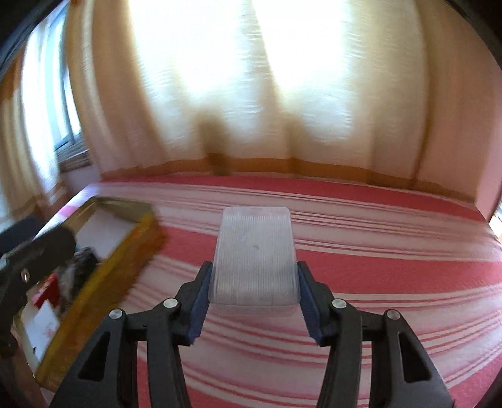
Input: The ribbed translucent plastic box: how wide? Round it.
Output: 5cm
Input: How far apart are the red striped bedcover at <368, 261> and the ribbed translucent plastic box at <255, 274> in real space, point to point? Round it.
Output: 15cm
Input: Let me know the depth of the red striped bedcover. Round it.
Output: 19cm
